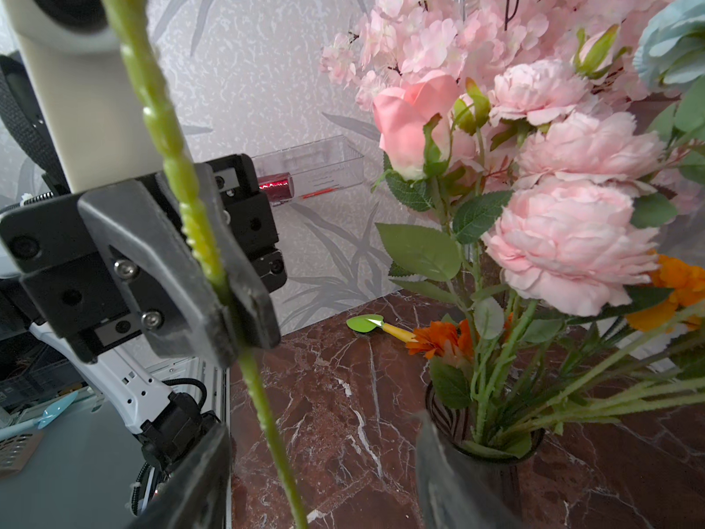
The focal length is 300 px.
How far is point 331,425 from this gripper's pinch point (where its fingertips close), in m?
0.485

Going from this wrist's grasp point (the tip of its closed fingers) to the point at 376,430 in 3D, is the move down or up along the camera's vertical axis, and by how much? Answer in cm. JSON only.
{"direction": "down", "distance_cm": 21.1}

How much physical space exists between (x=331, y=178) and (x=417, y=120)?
0.424 meters

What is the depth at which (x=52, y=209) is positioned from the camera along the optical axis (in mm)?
92

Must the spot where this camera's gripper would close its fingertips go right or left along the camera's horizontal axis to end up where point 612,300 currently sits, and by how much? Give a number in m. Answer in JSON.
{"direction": "right", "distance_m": 0.145}

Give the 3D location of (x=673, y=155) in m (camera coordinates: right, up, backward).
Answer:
(0.207, 0.066, -0.218)

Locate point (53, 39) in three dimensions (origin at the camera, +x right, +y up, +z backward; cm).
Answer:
(-9.3, 6.5, -8.3)

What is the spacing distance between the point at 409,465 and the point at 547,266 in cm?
40.4

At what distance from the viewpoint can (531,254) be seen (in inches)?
6.78

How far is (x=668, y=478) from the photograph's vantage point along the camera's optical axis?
414 mm

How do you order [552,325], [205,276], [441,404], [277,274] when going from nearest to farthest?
[205,276], [277,274], [552,325], [441,404]

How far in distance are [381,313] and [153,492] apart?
1.825ft

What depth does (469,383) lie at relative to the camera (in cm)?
28.9

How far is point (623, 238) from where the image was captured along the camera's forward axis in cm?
15.6

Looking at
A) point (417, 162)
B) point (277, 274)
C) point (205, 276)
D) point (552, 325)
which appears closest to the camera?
point (205, 276)

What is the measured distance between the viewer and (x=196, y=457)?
73mm

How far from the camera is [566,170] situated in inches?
7.95

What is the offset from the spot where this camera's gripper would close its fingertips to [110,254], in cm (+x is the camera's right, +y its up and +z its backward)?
(-7.5, 5.5, -0.1)

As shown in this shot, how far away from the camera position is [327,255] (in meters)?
0.787

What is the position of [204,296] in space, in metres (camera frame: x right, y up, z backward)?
(-0.035, -0.007, -0.066)

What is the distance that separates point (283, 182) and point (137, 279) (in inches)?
19.57

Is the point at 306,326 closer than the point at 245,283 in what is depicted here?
No

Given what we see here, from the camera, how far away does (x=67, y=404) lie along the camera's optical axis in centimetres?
63.3

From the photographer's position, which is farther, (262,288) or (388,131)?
(388,131)

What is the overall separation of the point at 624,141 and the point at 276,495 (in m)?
0.543

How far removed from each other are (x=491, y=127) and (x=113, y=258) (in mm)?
272

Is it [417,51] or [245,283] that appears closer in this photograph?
[245,283]
